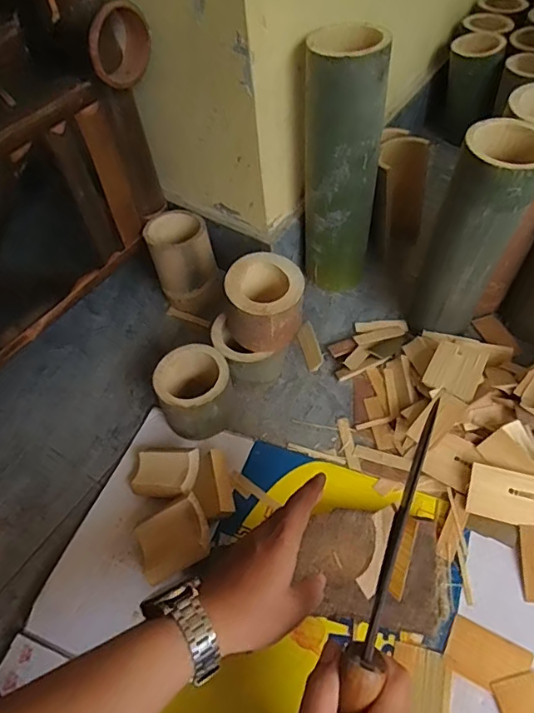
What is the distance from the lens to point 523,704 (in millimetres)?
442

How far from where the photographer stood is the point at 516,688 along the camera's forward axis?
0.45 meters

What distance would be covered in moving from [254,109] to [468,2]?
27.64 inches

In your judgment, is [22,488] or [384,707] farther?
[22,488]

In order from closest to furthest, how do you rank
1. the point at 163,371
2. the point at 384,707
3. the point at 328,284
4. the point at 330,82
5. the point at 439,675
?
the point at 384,707 < the point at 439,675 < the point at 330,82 < the point at 163,371 < the point at 328,284

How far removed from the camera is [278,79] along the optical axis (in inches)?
22.46

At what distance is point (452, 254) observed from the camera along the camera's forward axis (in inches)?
22.30

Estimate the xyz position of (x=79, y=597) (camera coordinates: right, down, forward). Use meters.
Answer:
(-0.193, 0.248, 0.520)

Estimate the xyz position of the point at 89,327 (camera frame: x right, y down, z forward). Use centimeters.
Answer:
(-26.8, -4.3, 76.0)

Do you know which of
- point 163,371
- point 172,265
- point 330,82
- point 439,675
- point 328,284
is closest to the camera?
point 439,675

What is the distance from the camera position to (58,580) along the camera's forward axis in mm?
532

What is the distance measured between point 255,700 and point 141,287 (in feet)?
1.87

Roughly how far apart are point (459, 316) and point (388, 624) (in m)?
0.37

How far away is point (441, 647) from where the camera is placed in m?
0.47

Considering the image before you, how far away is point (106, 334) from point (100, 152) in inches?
10.28

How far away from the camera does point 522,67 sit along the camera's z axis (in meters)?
0.83

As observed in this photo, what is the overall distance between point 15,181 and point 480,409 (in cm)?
57.1

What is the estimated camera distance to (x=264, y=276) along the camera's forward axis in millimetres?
602

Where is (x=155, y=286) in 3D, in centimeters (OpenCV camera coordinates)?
(-17.2, -10.7, 77.9)

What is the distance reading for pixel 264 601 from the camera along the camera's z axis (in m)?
0.39

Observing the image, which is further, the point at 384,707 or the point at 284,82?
the point at 284,82

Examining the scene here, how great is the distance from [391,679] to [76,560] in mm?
353

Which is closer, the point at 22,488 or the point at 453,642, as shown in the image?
the point at 453,642
